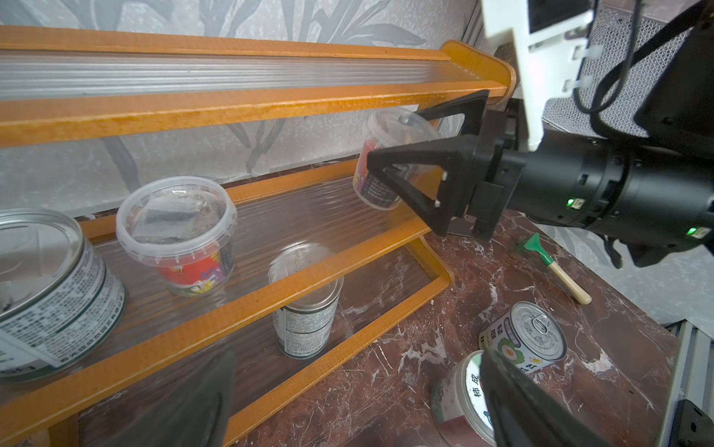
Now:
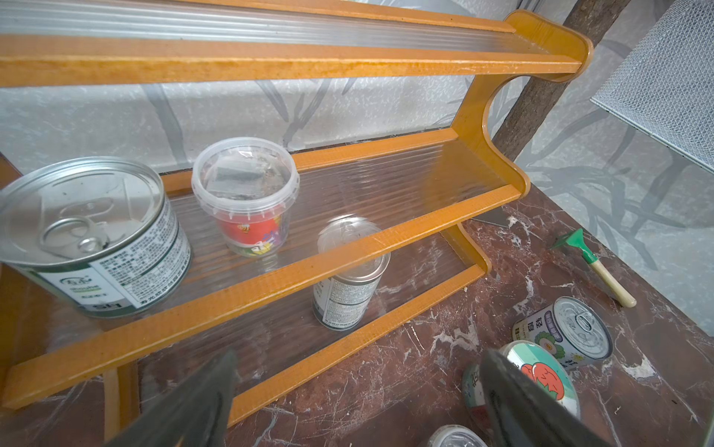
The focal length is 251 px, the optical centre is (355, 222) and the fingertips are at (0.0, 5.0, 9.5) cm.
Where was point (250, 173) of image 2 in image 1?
[183, 213]
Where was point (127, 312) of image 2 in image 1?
[47, 372]
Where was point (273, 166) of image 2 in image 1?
[208, 203]
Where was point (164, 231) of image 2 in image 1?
[84, 282]
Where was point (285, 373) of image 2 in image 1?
[245, 412]
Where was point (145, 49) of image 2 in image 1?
[31, 111]
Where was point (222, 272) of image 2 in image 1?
[163, 315]
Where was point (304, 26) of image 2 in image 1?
[229, 69]
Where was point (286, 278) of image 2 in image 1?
[229, 316]
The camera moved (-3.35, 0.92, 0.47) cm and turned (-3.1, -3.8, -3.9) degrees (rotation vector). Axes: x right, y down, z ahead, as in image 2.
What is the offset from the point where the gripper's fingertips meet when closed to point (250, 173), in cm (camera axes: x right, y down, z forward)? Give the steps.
Match in image 1: (183, 213)
Lens distortion: small
Without the rotation = (183, 213) rotated by (3.1, 3.8, 3.9) degrees = (207, 189)
Disparity in x = 207 - 250 = -43 px
Pixels from centre = 207 - 355 = -148 px
Depth = (focal length × move right - pixels from centre × move ahead) / disparity = (251 × (-3.35) - (-148) × 0.47) / (-43) = (-840.85 - (-69.56)) / (-43) = -771.29 / (-43) = 17.9 cm
Right of the camera ≈ -7.5 cm
Down from the camera ≈ -3.2 cm
Offset = (right, down, depth) - fingertips = (-7.5, -3.2, 17.9) - (0.0, 5.0, 9.5) = (-7.5, -8.2, 8.4) cm
Between the fingers? no
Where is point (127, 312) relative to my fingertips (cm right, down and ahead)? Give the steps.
Match in image 1: (47, 372)
Lens distortion: small
Without the rotation = (47, 372) rotated by (3.1, 3.8, 3.9) degrees = (85, 326)
Disparity in x = 85 - 127 = -42 px
Pixels from centre = 85 - 355 = -270 px
Depth = (focal length × move right - pixels from centre × move ahead) / disparity = (251 × (-3.35) - (-270) × 0.47) / (-42) = (-840.85 - (-126.9)) / (-42) = -713.95 / (-42) = 17.0 cm
Right of the camera ≈ -15.5 cm
Down from the camera ≈ 5.7 cm
Offset = (right, down, depth) - fingertips = (-15.5, 5.7, 17.0) - (0.0, 5.0, 9.5) = (-15.5, 0.7, 7.5) cm
Between the fingers? no
